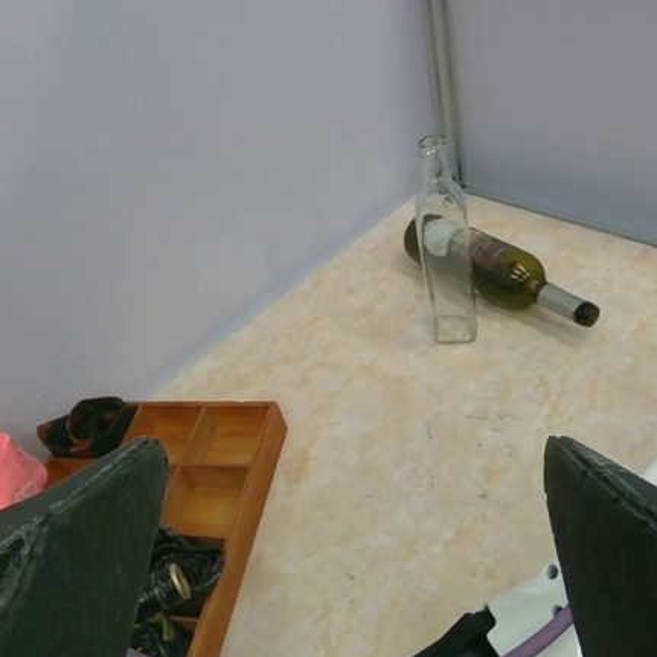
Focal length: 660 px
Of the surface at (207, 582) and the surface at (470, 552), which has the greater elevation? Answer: surface at (207, 582)
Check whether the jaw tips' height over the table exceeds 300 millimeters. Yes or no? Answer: yes
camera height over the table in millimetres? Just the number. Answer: 571
